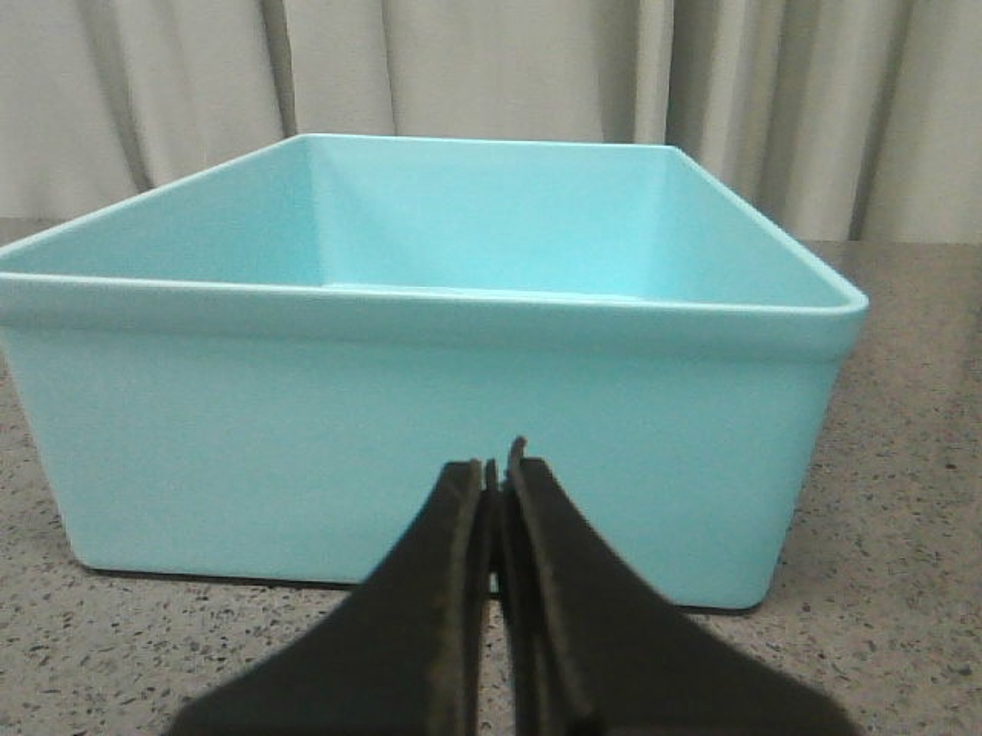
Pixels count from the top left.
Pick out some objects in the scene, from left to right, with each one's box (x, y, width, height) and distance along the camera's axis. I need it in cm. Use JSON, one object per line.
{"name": "light blue plastic bin", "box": [0, 135, 867, 472], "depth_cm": 19.9}
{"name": "white curtain", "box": [0, 0, 982, 242], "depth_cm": 65.1}

